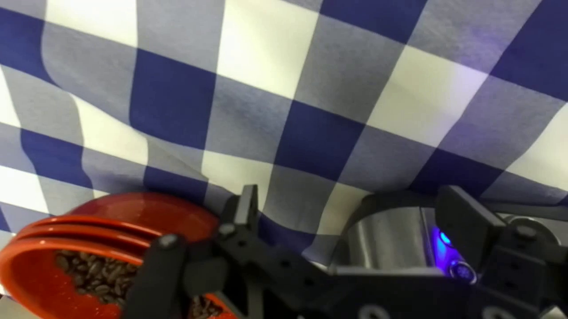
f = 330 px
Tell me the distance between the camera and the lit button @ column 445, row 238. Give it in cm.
15.9 cm
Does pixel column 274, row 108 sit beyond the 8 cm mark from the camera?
yep
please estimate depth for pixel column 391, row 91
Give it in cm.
15.9 cm
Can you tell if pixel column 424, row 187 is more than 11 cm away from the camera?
yep
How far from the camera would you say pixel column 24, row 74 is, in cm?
17.9 cm
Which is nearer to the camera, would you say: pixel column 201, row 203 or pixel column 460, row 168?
pixel column 460, row 168
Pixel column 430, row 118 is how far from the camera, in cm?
16.5 cm
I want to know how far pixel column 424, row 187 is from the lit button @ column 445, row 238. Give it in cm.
4.1 cm
